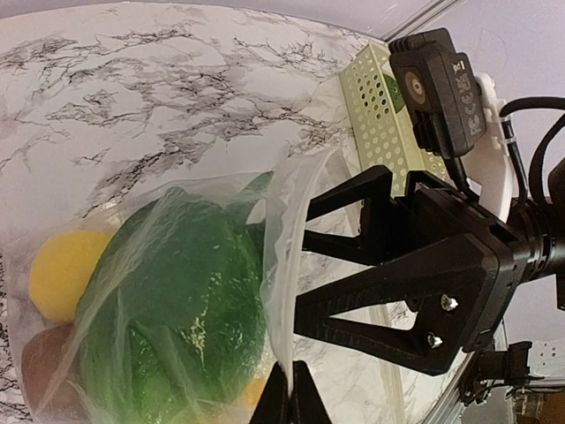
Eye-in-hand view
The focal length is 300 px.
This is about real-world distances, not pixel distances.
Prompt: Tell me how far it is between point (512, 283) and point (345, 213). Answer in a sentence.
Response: I'd say 274 mm.

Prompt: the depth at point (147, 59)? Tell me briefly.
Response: 270 mm, roughly.

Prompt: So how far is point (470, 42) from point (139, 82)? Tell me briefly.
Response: Estimated: 682 mm.

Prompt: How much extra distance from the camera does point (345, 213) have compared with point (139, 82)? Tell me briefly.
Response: By about 110 mm.

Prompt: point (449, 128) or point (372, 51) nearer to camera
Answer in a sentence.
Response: That's point (449, 128).

